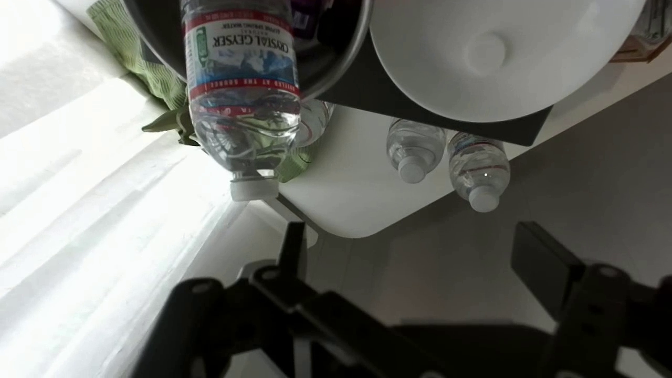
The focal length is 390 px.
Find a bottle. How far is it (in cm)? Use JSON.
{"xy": [239, 41], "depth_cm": 19.5}
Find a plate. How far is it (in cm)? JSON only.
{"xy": [486, 59], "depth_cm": 28.2}
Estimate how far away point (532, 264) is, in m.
0.144
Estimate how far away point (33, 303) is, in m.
0.383
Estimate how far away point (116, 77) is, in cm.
56.0
